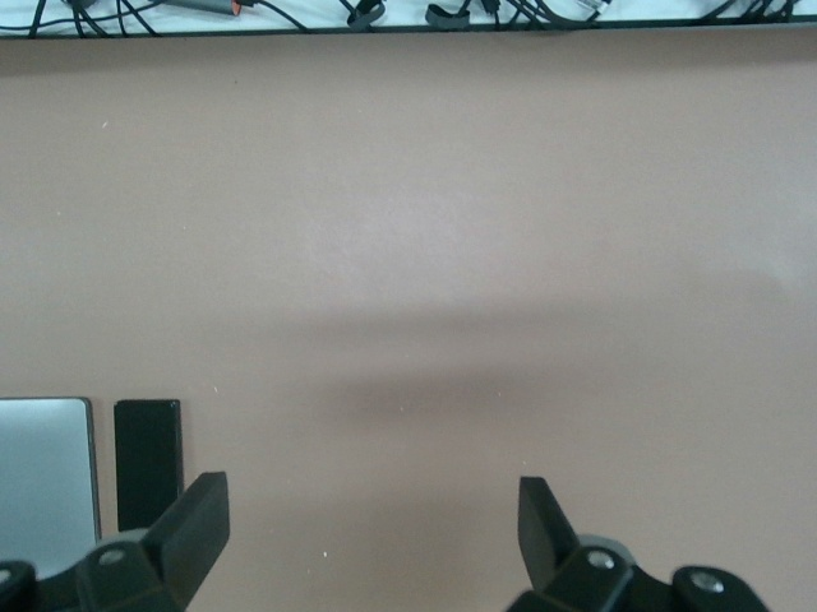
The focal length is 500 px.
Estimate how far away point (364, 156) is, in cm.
54.2
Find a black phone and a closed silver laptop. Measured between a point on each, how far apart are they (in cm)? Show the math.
Black phone: pixel (148, 460), depth ≈ 55.9 cm
Closed silver laptop: pixel (45, 466), depth ≈ 55.8 cm
Difference in the image plane ≈ 11.8 cm
Depth difference = 55.9 - 55.8 = 0.1 cm
Distance = sqrt(difference in the image plane^2 + depth difference^2) = sqrt(11.8^2 + 0.1^2) = 11.8 cm
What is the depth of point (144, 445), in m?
0.56
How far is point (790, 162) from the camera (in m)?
0.55
